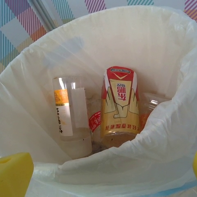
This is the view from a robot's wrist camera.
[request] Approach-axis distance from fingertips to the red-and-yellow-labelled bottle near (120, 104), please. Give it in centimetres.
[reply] 15.8 cm
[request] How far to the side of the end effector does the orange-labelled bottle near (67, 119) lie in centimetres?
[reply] 7.7 cm to the left
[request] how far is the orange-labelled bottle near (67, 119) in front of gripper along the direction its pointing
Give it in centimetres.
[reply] 17.2 cm
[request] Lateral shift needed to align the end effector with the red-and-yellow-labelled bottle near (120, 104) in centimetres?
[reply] 1.5 cm to the right
